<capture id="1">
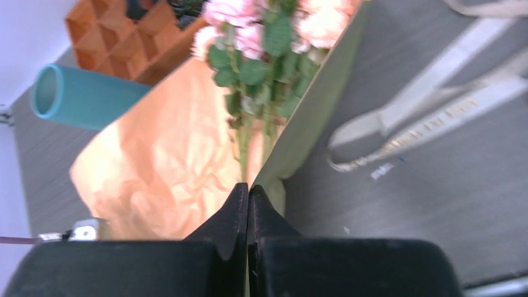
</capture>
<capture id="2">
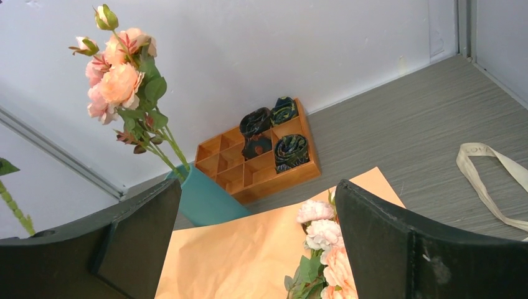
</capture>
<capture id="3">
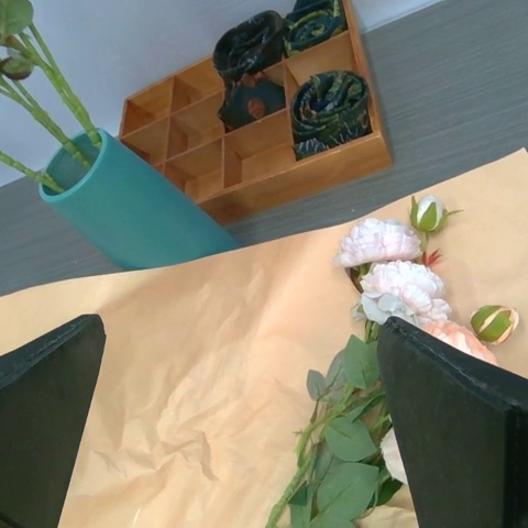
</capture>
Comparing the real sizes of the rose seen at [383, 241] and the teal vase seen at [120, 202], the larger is the teal vase.
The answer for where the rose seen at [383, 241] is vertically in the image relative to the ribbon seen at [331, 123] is down.
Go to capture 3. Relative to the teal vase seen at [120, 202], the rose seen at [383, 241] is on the right in the image.
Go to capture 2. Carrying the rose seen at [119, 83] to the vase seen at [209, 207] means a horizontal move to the right in the frame.
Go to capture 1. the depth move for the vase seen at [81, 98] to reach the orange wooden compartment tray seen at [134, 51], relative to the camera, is farther
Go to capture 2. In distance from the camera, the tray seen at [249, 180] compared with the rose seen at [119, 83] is farther.
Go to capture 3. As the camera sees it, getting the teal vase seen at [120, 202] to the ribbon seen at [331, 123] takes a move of 17.7cm to the right, 9.0cm up and 9.8cm forward.
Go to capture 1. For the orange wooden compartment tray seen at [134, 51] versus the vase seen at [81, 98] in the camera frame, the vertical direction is up.
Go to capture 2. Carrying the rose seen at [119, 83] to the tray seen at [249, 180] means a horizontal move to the right in the frame.
